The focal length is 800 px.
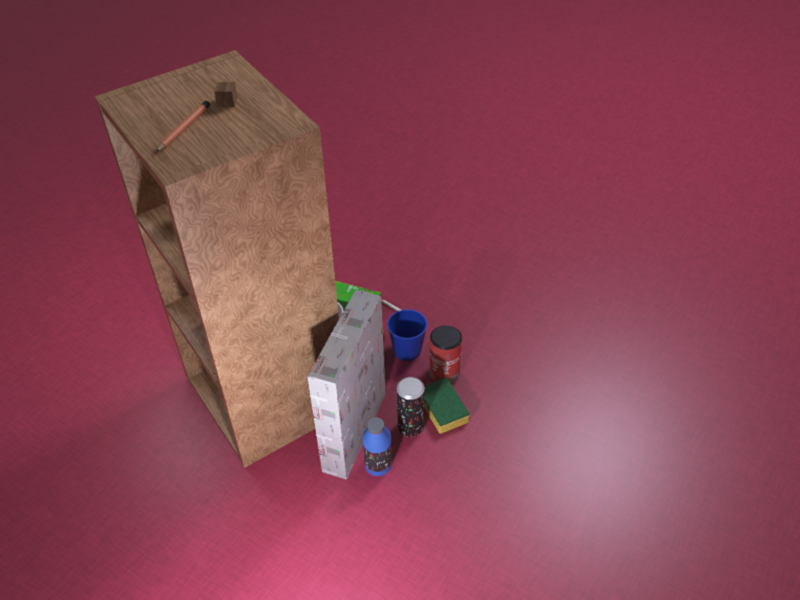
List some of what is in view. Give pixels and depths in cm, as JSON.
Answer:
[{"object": "can", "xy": [445, 353], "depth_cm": 162.8}, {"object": "box", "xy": [348, 383], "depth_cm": 140.6}]

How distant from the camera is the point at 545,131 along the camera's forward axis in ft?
7.70

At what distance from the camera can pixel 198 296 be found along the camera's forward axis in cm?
122.7

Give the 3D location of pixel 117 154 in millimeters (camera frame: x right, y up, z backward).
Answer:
(-454, 234, -1291)

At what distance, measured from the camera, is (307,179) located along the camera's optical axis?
1.21 meters

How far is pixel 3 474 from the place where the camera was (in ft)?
5.14

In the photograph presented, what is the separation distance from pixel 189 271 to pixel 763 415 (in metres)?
1.18

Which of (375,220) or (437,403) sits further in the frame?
(375,220)

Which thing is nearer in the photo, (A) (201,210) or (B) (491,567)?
(A) (201,210)

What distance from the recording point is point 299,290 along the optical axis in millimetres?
1353

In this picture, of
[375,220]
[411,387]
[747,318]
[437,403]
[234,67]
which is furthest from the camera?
[375,220]

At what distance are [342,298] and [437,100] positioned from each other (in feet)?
3.00

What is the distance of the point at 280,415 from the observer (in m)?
1.54

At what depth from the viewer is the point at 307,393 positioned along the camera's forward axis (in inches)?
60.78

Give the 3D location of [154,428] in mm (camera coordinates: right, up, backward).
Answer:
(-500, -262, -1638)

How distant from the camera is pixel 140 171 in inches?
52.52

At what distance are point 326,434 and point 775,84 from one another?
1.91 meters

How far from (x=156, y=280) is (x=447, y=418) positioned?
2.043 feet
